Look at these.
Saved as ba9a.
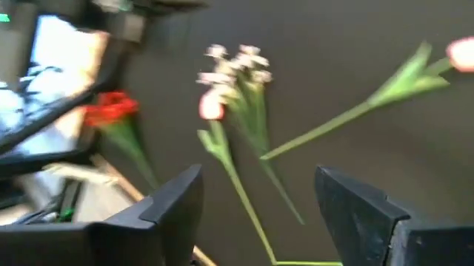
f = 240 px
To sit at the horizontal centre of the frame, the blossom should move left.
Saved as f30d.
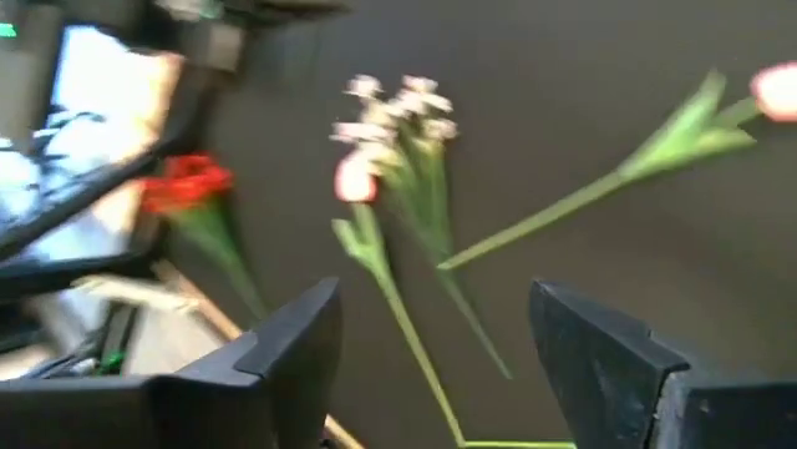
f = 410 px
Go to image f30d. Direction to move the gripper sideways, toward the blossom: right.
